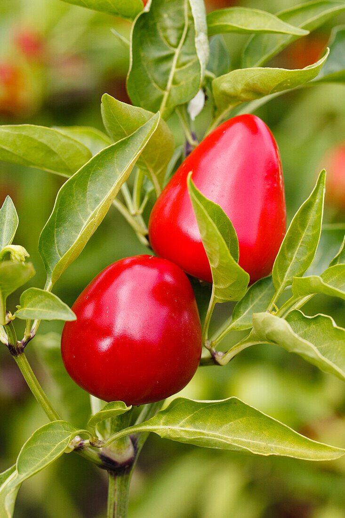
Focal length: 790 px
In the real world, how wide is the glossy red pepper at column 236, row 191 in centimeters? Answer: 3.7 cm
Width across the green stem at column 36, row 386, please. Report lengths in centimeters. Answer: 0.3 cm
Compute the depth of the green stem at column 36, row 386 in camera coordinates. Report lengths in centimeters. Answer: 21.9 cm
